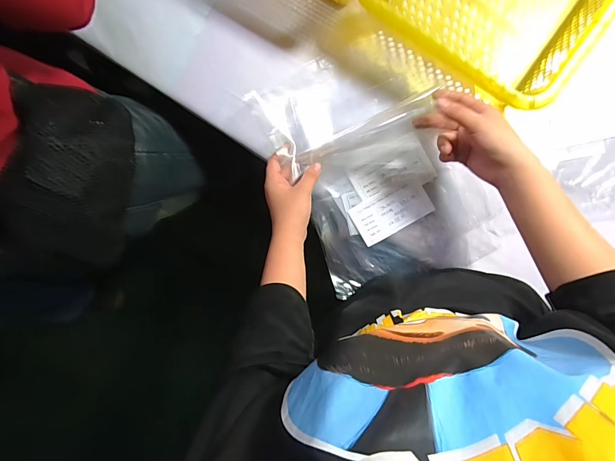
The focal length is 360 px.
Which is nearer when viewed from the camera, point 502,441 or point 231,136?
point 502,441

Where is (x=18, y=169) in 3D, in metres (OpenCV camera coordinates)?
(-0.236, -0.050, 0.326)

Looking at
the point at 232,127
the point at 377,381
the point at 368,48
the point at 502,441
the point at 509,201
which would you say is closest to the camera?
the point at 502,441

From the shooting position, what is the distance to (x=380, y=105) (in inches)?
18.37

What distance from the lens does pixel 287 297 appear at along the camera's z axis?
0.370 m

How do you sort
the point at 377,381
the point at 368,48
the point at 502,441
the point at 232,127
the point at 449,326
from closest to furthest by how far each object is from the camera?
the point at 502,441
the point at 377,381
the point at 449,326
the point at 368,48
the point at 232,127

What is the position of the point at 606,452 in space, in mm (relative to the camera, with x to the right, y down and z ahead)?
(118, 88, 129)

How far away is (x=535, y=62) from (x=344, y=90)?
23.7 centimetres

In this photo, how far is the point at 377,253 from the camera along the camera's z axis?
19.41 inches

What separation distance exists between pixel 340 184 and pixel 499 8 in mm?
291

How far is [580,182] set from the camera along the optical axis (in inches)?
16.56

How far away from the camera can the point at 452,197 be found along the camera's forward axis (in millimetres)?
458

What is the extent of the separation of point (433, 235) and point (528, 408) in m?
0.333

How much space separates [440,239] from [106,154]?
0.392m

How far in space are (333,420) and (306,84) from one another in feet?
1.325

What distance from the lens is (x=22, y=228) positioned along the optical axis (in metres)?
0.353

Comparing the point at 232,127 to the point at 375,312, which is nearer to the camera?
the point at 375,312

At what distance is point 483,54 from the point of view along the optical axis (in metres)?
0.427

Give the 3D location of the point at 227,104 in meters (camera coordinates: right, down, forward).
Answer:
(-0.106, -0.173, 0.509)

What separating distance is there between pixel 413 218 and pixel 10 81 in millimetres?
444

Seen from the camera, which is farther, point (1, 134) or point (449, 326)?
point (1, 134)

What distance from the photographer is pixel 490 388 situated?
169 millimetres

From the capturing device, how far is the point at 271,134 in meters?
0.471
